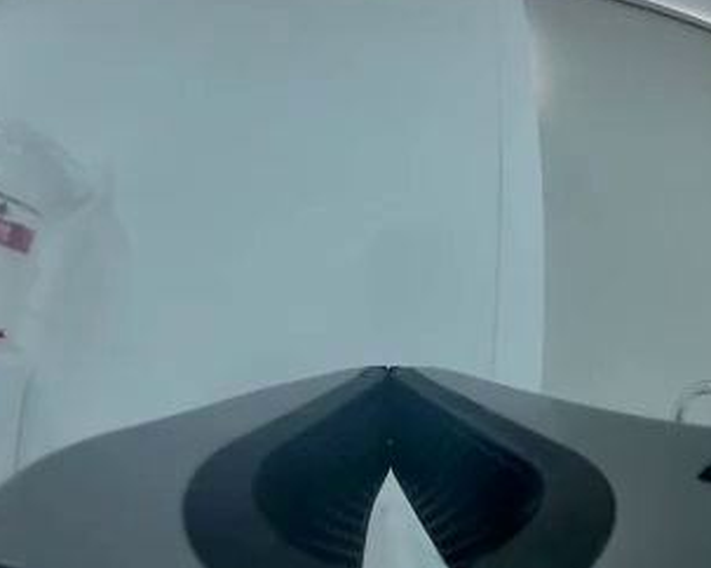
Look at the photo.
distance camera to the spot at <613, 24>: 0.914 m.
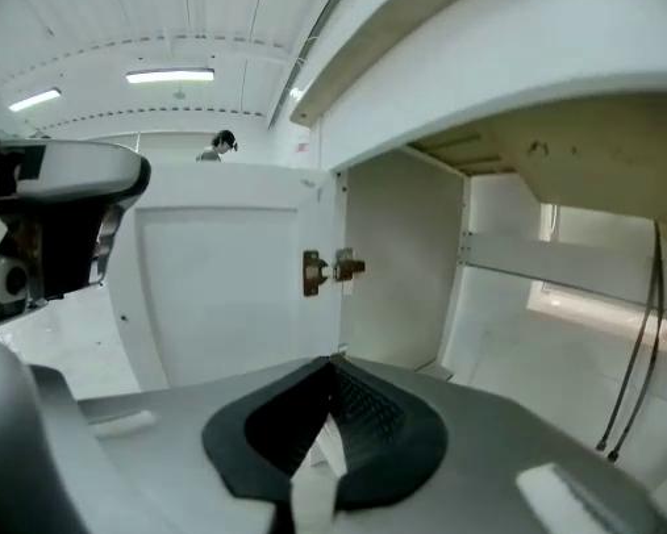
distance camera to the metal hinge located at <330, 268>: 0.268 m.
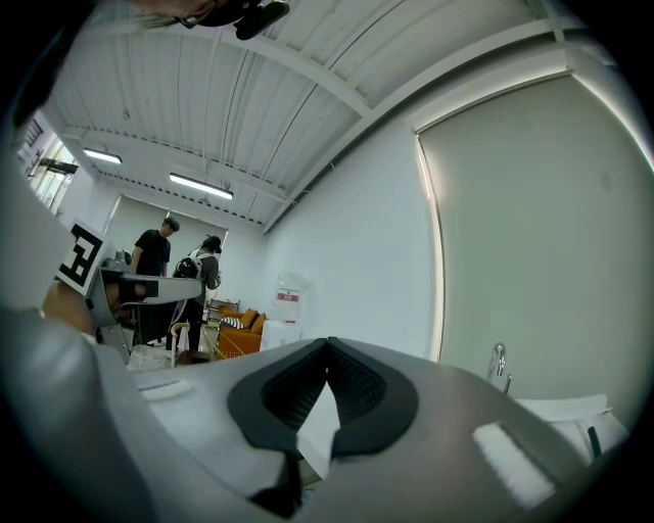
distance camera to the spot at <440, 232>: 0.759 m.
